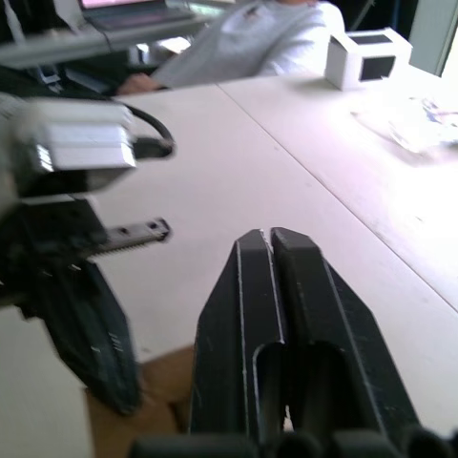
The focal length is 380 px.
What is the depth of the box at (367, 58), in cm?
63.6
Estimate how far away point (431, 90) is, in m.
0.617
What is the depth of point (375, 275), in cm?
31.0
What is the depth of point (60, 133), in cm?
14.4
